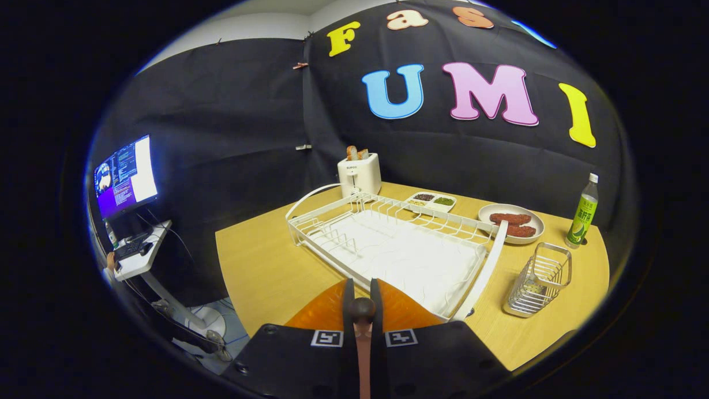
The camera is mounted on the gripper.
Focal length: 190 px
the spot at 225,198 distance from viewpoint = 77.1 centimetres
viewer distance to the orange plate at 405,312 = 8.5 centimetres
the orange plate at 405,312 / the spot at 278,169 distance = 98.9 centimetres
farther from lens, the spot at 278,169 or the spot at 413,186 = the spot at 278,169
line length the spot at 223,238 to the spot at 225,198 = 31.7 centimetres
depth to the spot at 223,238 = 55.0 centimetres
